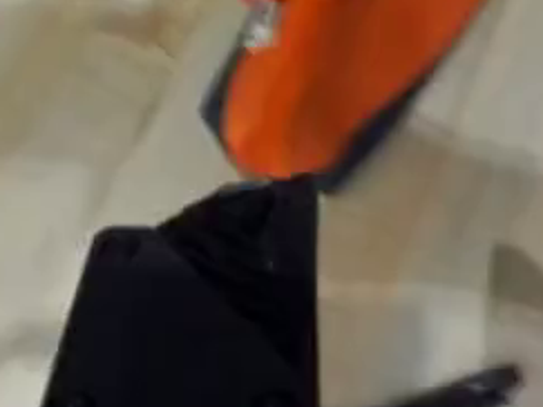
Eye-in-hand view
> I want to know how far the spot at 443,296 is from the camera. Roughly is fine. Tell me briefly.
Close to 14in.
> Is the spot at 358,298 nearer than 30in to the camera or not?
yes
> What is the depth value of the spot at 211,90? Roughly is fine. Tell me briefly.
Approximately 15in.
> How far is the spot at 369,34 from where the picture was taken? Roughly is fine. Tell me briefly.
Estimated at 13in.
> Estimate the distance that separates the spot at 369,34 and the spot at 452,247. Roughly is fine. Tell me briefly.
roughly 4in
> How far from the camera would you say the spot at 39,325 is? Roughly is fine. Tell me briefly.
It's about 14in away.
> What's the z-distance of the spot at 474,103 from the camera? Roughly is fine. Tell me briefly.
The depth is 15in.
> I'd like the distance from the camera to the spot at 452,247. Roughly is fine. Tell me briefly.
Approximately 15in.
